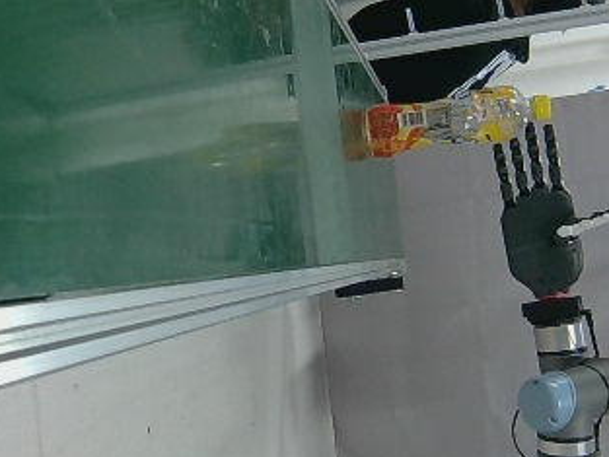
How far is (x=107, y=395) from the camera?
0.743m

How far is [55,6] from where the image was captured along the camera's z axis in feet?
0.820

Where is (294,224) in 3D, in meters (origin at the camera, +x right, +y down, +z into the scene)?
(-0.007, -0.003, 0.593)

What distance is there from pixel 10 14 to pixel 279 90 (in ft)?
1.212

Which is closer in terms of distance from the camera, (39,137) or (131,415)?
(39,137)

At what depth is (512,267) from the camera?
1399 mm

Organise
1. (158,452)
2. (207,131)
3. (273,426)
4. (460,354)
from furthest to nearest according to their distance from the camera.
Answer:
(460,354) > (273,426) > (158,452) > (207,131)

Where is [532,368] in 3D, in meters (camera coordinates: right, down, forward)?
(0.426, 0.263, 1.697)

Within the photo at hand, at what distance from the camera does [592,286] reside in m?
1.679

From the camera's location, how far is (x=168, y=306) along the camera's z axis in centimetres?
31.7

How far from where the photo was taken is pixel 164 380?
87.5cm

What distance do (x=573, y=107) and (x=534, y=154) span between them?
0.396 metres

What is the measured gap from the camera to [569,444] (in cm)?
121.6

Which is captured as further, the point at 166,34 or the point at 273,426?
the point at 273,426

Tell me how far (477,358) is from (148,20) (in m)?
1.473

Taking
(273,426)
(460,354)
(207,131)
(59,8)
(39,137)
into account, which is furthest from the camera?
(460,354)

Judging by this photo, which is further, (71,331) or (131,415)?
(131,415)

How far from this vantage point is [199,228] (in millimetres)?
367

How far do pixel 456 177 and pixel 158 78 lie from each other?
144.1 cm

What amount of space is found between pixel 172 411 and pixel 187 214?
573mm

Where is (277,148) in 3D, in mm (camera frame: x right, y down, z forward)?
(-17, -49, 555)

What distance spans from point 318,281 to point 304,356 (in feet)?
3.092

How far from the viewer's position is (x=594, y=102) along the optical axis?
1.688 m
